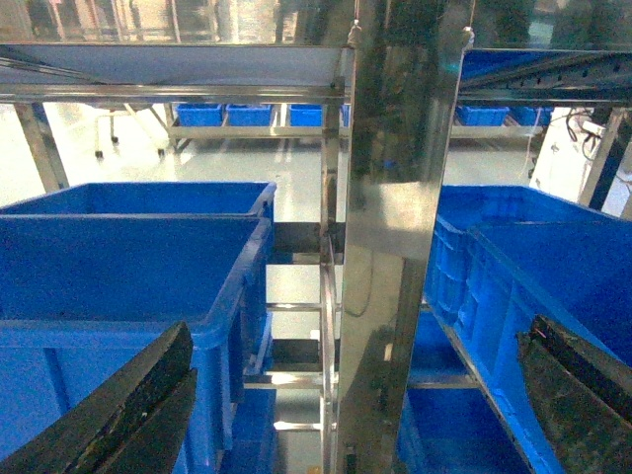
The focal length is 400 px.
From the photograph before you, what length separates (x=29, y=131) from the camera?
0.855 meters

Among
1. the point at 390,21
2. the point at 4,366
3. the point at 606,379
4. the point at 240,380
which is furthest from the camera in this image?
the point at 240,380

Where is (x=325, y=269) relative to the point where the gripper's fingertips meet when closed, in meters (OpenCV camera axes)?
(-0.009, 0.025, 0.749)

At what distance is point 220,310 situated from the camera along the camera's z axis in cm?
33.1

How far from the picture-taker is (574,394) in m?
0.084

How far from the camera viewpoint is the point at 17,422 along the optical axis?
33.0cm

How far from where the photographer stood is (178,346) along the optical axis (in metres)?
0.091

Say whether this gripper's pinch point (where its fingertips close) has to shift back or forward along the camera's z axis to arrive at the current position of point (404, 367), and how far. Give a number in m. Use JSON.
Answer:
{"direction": "forward", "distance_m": 0.107}

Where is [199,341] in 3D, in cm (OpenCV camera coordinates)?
(-9.4, 7.1, 29.8)

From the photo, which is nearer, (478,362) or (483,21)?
(483,21)

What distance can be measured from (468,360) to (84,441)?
1.846ft

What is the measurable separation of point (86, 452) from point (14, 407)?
35.3cm

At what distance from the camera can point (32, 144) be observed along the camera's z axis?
86.6cm

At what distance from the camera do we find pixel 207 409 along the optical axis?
0.339 metres

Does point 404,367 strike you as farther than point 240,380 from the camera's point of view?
No

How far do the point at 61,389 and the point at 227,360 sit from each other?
13.0cm

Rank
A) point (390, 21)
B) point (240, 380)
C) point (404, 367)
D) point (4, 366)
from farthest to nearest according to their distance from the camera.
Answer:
point (240, 380)
point (4, 366)
point (404, 367)
point (390, 21)

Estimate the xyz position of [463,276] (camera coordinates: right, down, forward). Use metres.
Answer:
(0.202, 0.043, 0.583)

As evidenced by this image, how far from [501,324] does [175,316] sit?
0.492 meters

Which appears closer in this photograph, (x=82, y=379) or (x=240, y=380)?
(x=82, y=379)

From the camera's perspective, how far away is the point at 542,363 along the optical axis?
95 mm

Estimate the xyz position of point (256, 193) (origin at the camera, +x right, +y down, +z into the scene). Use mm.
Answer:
(-164, -128, 945)

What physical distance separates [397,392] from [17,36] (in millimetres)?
228

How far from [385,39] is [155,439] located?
12.9 centimetres

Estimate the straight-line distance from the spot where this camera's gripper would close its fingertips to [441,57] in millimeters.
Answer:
96

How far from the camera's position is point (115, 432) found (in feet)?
0.226

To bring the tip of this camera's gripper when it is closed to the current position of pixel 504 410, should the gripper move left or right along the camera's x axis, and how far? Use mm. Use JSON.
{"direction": "right", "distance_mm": 188}
